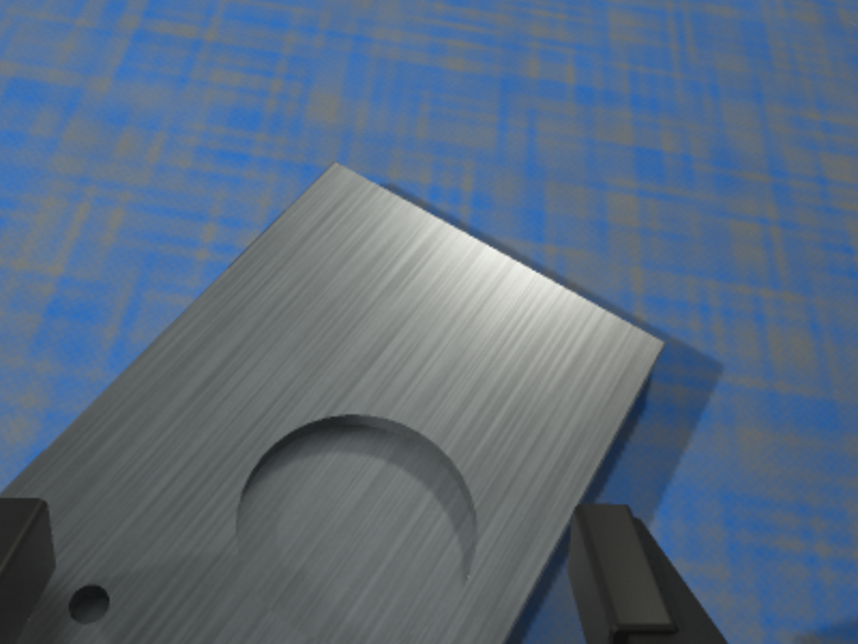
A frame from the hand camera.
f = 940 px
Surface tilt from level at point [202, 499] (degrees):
0 deg
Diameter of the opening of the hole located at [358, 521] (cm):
4.1 cm
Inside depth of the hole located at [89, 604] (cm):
0.5 cm
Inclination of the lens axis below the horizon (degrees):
54 deg
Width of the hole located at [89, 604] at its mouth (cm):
0.6 cm
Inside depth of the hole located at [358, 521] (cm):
0.4 cm
